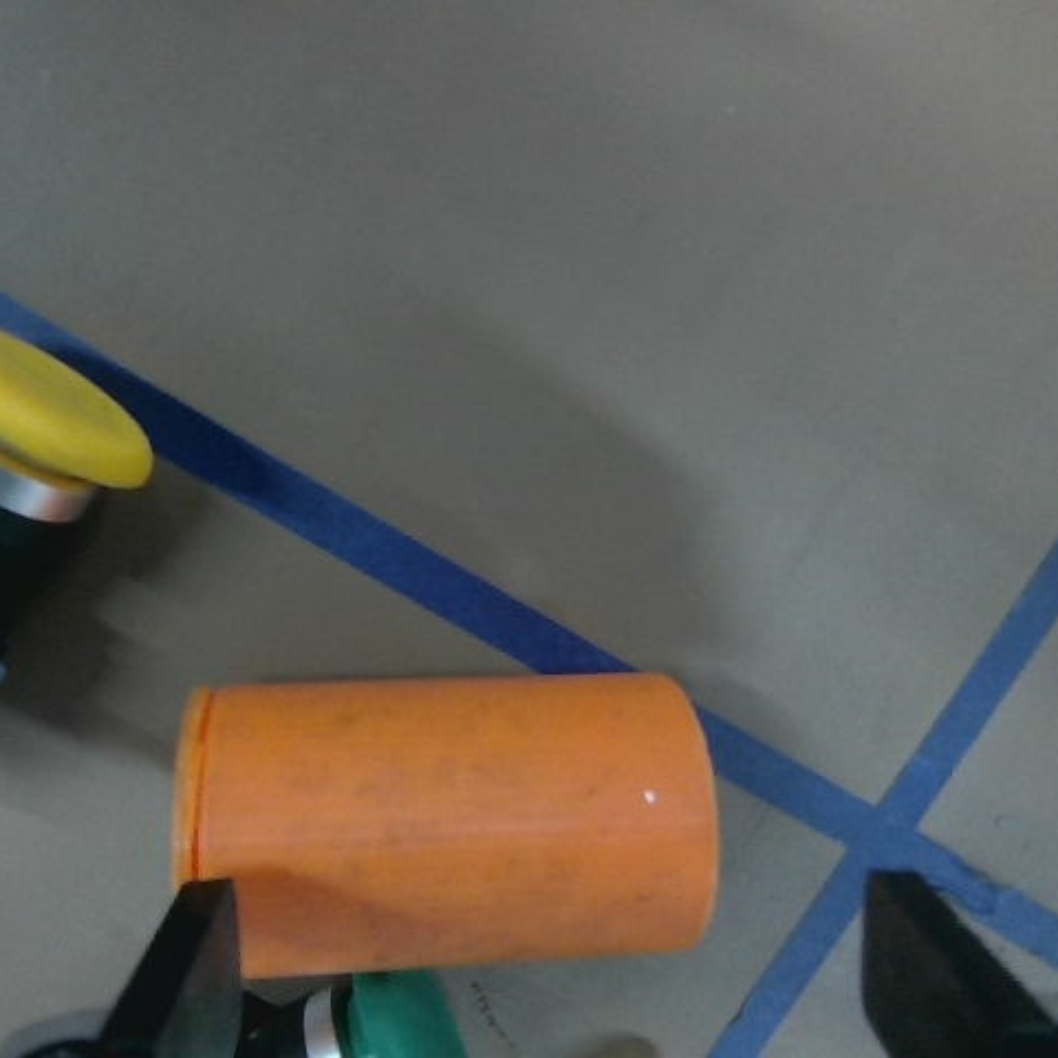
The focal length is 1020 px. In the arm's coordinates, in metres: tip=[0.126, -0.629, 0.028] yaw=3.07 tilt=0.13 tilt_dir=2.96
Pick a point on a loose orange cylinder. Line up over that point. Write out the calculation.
Loose orange cylinder: pixel (444, 814)
Where the gripper would land: (541, 899)
Offset right in the image ≈ -0.015 m
Offset up in the image ≈ 0.017 m
Image right, in the arm's axes = (cos(yaw), sin(yaw)) = (cos(3.07), sin(3.07)) = (-0.997, 0.072)
Image up, in the arm's axes = (-sin(yaw), cos(yaw)) = (-0.072, -0.997)
Move = offset right * image right + offset up * image up = -0.015 * (-0.997, 0.072) + 0.017 * (-0.072, -0.997) = (0.014, -0.018) m
Target = tip + move = (0.126, -0.629) + (0.014, -0.018) = (0.140, -0.647) m
Distance to move = sqrt(0.014^2 + (-0.018)^2) = 0.023 m
Lined up already (within 0.02 m)? 0.023 >= 0.02, so no
